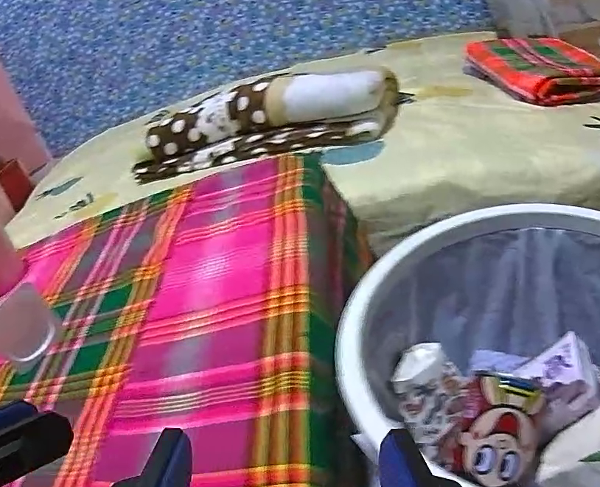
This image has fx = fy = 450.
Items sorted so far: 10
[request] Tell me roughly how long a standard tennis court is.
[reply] A standard tennis court is about 23.8 metres (78 feet) long.
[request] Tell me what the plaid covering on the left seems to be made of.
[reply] Woven fabric
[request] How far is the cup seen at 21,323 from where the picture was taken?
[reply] around 32.5 cm
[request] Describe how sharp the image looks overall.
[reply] Somewhat soft and grainy
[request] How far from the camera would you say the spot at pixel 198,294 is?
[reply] around 33.8 cm
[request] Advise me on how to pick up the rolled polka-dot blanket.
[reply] Grip it around the middle so it stays rolled
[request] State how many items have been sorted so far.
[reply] 10 items
